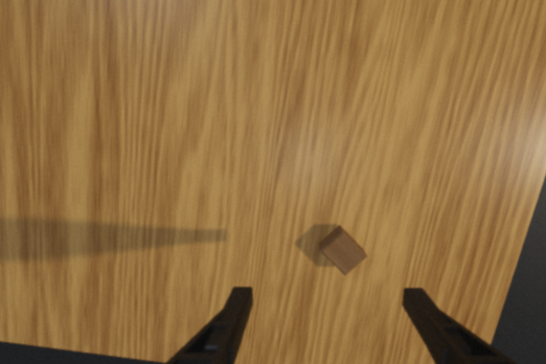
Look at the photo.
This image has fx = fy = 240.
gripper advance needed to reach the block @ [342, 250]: 5.6 centimeters
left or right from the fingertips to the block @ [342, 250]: right
